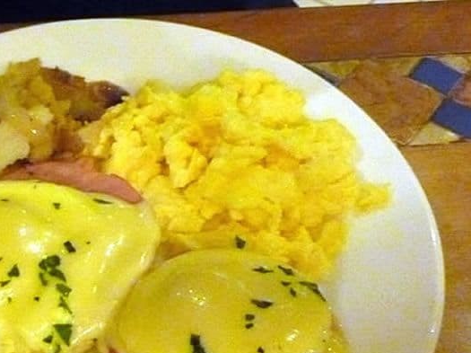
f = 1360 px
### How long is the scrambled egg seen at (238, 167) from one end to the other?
13.5 cm.

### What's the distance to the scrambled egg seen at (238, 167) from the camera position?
61.4 cm.

